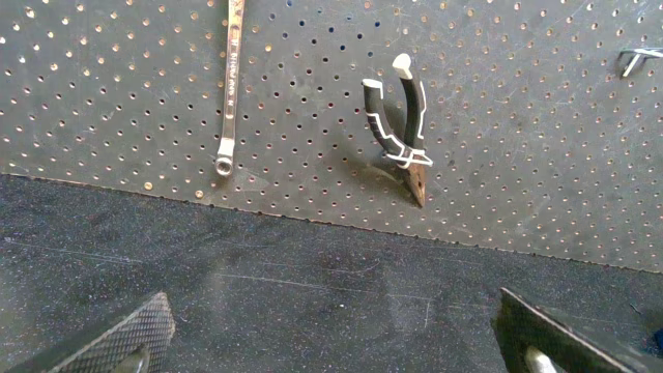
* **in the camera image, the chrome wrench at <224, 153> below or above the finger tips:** above
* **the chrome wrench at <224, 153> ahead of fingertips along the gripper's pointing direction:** 0.22m
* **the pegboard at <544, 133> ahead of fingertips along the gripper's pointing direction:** 0.27m
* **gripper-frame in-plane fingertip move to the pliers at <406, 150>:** right: 0.06m, down: 0.03m
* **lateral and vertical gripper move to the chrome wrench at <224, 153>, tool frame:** left: 0.11m, down: 0.04m
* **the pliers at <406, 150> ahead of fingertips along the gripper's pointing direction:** 0.23m
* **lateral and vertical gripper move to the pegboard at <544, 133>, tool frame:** right: 0.21m, down: 0.03m
